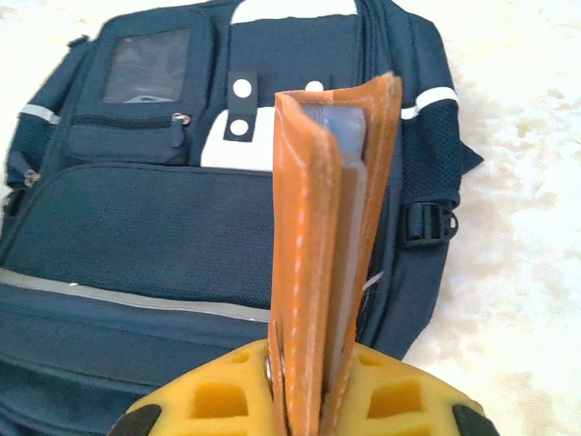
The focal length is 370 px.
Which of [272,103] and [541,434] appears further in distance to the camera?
[272,103]

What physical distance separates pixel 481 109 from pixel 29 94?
1.676 feet

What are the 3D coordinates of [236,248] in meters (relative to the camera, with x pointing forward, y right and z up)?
(0.251, -0.036, -0.021)

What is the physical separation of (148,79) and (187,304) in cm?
22.0

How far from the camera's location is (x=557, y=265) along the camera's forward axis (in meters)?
0.269

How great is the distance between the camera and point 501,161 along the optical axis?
0.309 m

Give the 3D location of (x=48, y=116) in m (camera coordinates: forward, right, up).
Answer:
(0.348, -0.227, 0.096)

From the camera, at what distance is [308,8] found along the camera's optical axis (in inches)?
12.73

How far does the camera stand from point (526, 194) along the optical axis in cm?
29.4

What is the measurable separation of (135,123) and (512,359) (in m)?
0.344

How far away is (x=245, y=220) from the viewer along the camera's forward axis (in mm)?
258

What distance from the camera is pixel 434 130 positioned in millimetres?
266

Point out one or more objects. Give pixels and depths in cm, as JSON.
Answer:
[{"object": "bag", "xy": [157, 220], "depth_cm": 27.0}]

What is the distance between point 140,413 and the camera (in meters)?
0.060

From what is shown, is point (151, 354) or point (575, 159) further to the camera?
point (575, 159)

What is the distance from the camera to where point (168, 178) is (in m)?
0.280

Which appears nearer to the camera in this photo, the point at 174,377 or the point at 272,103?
the point at 174,377

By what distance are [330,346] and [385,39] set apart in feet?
0.982
